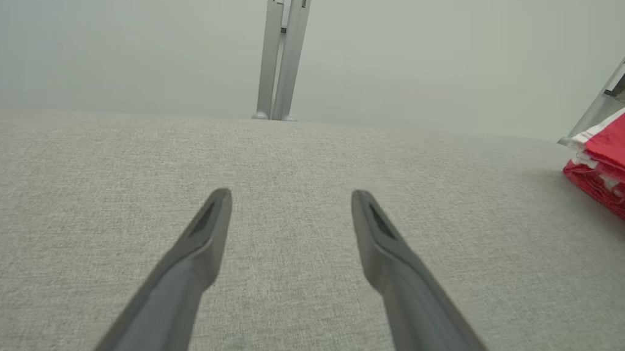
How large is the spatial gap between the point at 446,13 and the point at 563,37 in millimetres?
350

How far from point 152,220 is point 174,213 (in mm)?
16

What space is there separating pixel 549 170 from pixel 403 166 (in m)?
0.234

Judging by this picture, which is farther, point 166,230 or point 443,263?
point 443,263

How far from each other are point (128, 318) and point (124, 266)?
0.429 ft

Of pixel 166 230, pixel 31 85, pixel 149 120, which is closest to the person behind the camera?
pixel 166 230

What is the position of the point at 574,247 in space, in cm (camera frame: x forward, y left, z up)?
(28.1, -23.4, -6.5)

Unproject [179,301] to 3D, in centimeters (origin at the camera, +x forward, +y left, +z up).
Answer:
(6.3, 3.0, -2.8)

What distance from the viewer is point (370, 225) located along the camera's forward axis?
3.49 inches

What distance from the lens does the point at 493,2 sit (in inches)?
26.43

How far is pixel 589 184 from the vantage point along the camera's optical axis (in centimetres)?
38.4

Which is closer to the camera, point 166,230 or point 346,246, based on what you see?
point 166,230

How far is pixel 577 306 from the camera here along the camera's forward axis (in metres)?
0.223

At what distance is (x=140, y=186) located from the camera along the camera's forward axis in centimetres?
21.7

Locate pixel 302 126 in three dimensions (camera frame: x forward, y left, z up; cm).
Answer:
(38.0, 1.4, 6.3)

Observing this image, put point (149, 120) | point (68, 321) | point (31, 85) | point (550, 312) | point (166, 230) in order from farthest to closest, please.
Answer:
point (31, 85)
point (149, 120)
point (550, 312)
point (166, 230)
point (68, 321)

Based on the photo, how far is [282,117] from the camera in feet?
2.299

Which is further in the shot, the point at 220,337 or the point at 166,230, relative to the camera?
the point at 166,230

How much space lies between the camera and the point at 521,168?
0.405 metres

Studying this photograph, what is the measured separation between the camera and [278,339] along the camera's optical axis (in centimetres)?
15.2

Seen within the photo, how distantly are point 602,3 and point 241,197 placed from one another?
100.2cm

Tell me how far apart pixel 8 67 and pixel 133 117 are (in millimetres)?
425

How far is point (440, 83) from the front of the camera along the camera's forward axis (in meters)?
0.758
